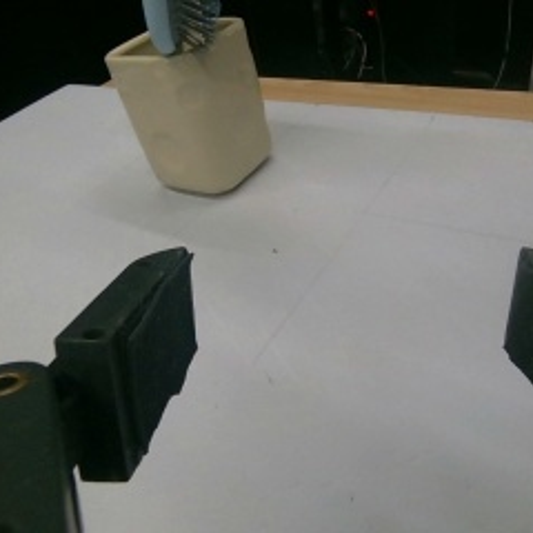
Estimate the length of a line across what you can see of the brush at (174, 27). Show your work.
Physical size ~ 3.9 cm
Endpoints: (147, 27), (214, 27)
Apparent size = 214 - 147 = 67 px
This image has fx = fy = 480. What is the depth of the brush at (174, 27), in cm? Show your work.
Distance = focal length * physical size / apparent size = 480 * 3.9 / 67 = 27.9 cm
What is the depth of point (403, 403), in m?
0.218
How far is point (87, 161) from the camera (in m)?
0.463
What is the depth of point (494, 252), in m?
0.280
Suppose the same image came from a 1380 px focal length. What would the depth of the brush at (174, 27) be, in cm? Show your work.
Distance = focal length * physical size / apparent size = 1380 * 3.9 / 67 = 80.3 cm
